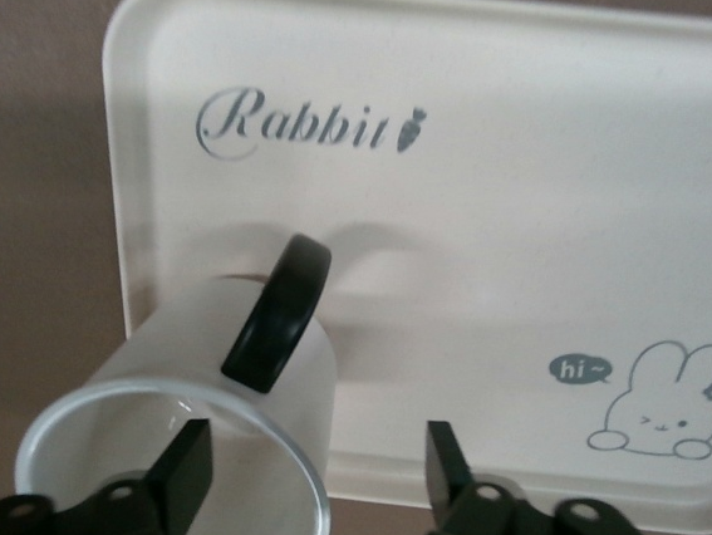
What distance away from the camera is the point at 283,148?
18.7 cm

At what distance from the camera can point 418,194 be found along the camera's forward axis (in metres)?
0.192

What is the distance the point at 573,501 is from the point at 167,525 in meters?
0.095

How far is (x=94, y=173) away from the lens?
0.196m

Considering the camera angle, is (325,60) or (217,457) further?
(217,457)

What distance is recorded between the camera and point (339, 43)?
0.173m

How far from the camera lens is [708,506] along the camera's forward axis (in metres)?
0.243

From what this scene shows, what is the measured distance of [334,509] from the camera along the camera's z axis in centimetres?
25.3

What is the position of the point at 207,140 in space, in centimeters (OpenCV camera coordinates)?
(-5.7, -4.9, 18.7)

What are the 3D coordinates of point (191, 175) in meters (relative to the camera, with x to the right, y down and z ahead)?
(-0.065, -0.037, 0.192)

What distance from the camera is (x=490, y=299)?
20.7cm

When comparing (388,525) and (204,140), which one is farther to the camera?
(388,525)

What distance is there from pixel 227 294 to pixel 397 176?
0.080 m

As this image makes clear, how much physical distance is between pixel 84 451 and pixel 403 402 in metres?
0.132

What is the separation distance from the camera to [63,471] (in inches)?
5.93

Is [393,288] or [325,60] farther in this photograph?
[393,288]

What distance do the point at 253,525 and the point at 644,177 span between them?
0.197m
